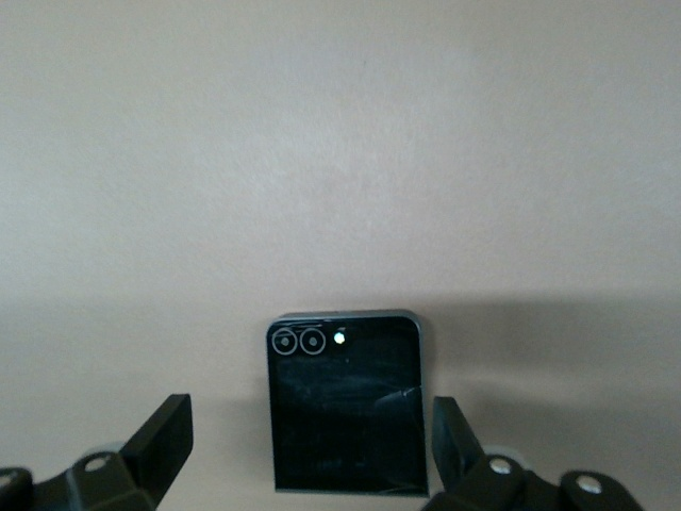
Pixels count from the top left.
the black phone left or right of hand: right
fingertips to the black phone along approach axis: 2 cm
